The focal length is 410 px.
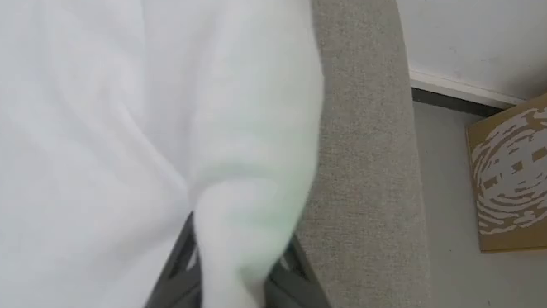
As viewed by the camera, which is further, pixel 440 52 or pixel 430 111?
pixel 430 111

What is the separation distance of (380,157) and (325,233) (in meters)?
0.072

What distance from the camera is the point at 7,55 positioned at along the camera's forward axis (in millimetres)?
119

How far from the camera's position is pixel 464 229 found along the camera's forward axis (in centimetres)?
72.5

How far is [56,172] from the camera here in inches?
4.27

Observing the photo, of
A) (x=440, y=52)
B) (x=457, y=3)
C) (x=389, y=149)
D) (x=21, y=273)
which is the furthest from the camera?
(x=440, y=52)

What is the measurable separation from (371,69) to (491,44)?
1.373 ft

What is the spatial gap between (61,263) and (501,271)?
0.802 m

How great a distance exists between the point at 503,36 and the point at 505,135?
18.5 cm

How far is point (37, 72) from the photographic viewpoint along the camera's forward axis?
115 millimetres

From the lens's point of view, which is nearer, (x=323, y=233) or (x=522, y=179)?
(x=323, y=233)

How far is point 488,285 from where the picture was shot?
717 mm

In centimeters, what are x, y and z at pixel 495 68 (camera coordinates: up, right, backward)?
(13.7, 35.5, -68.7)

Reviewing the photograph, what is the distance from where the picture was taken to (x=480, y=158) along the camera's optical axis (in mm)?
752

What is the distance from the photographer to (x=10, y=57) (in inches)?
4.68

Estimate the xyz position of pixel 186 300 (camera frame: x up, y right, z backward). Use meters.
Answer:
(-0.026, -0.016, -0.071)

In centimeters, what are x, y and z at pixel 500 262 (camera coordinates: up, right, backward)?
(-19.1, 39.7, -74.3)

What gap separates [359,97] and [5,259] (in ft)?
0.749

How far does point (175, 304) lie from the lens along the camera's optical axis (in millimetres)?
70

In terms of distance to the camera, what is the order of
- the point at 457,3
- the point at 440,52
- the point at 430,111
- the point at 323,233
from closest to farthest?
the point at 323,233 < the point at 457,3 < the point at 440,52 < the point at 430,111

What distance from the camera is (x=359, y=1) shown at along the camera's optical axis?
1.044 ft

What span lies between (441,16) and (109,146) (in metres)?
0.557

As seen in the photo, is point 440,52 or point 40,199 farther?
point 440,52
